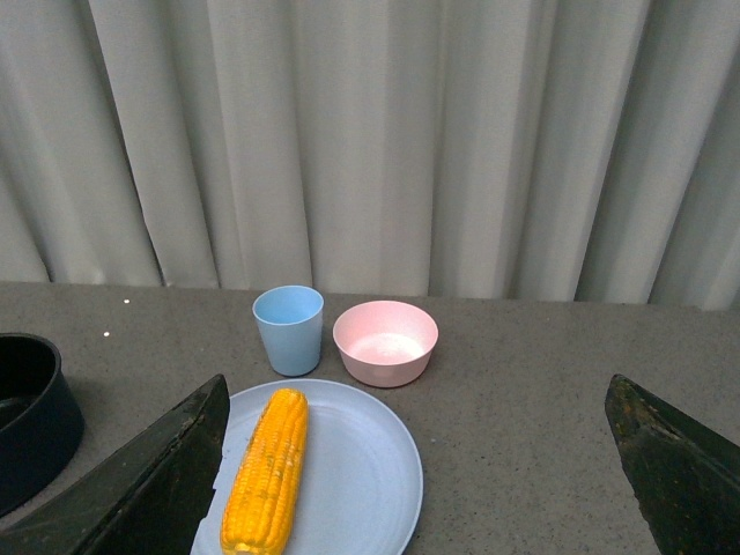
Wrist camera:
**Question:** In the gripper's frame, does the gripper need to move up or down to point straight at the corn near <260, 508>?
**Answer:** Down.

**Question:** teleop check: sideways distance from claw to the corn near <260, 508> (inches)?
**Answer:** Left 3.5 inches.

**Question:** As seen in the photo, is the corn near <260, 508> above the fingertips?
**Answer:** No.

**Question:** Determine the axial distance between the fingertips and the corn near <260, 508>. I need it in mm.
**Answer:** 130 millimetres.

